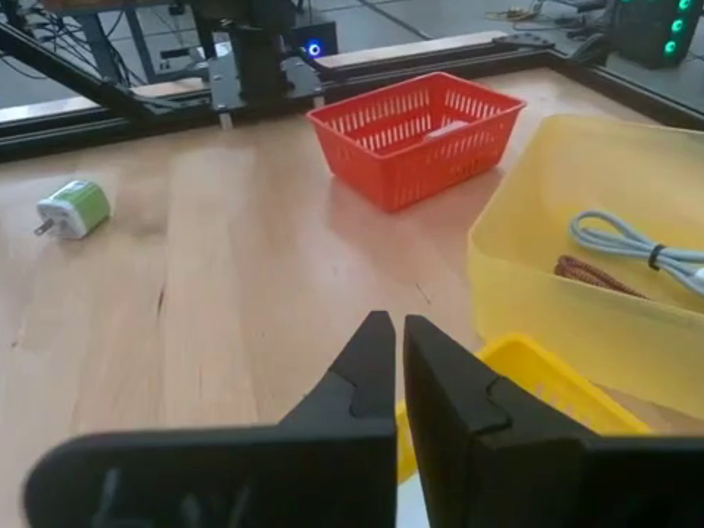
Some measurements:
Looking at this photo, what's the depth of point (140, 144)?
A: 92.5 inches
B: 43.9 inches
C: 20.8 inches
Answer: C
Measure the straight-line distance from point (236, 361) to point (346, 145).
A: 1.6 inches
B: 7.3 inches
C: 4.4 inches
D: 2.6 inches
Answer: B
How far is point (644, 272) from me, looking through this camera?
A: 6.6 inches
B: 3.6 inches
C: 12.0 inches
D: 2.0 inches
Answer: C
Work out how far point (346, 145) is from the camera's viewpoint.
A: 14.6 inches
B: 8.5 inches
C: 4.9 inches
Answer: A
If I'm looking through this camera, how far away is point (531, 420)?
A: 2.5 inches
B: 1.3 inches
Answer: A
I want to know how far point (499, 198) is from the camera.
A: 6.0 inches
B: 10.8 inches
Answer: B
Quick one: depth of point (286, 119)?
A: 47.4 inches
B: 21.7 inches
Answer: B
